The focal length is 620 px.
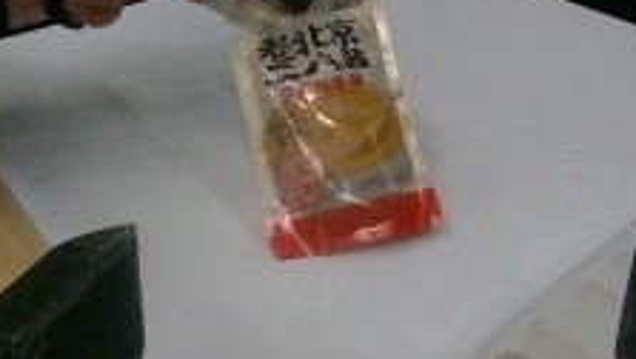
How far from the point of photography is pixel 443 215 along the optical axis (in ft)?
1.15

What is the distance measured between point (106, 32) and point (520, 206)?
38.4cm

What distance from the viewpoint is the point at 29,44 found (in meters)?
0.53

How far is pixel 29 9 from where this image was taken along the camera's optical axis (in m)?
0.34

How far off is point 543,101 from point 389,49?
15.0 cm

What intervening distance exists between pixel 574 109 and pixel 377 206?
0.628 feet

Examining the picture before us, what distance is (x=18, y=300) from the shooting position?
2.77 inches

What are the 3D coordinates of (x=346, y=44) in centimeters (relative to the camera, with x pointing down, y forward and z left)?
(-7.6, 36.0, -1.6)

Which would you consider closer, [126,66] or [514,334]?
[514,334]

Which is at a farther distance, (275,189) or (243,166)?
(243,166)

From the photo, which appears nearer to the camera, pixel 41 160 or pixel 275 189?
pixel 275 189

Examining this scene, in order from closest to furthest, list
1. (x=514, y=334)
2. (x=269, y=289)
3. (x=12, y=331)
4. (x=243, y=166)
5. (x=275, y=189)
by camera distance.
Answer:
(x=12, y=331) → (x=514, y=334) → (x=269, y=289) → (x=275, y=189) → (x=243, y=166)

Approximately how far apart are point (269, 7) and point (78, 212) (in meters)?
0.16

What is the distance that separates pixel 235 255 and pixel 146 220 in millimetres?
61

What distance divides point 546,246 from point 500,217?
0.03 meters

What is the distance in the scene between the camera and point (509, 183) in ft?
1.22

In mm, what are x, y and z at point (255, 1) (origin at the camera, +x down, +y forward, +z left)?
(-100, 359, 35)

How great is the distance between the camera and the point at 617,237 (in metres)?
0.26

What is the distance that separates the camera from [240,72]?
0.36m

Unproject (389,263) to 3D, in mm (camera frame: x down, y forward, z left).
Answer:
(44, 318, -37)

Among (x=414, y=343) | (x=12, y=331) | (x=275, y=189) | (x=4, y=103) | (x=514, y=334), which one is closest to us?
(x=12, y=331)

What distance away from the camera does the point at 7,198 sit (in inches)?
15.25

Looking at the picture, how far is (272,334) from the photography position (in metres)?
0.28
